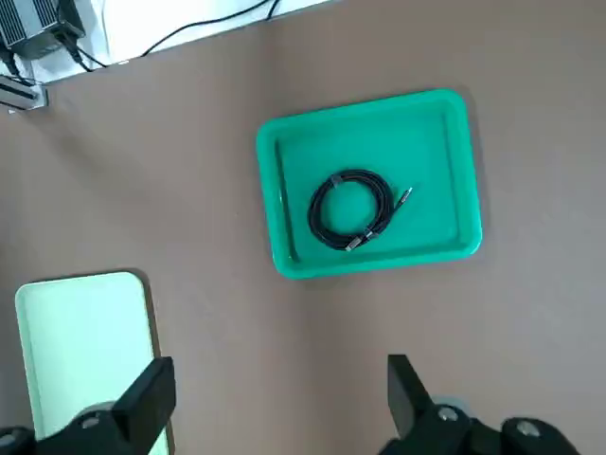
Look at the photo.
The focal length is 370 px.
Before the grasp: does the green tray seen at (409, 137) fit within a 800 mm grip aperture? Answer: yes
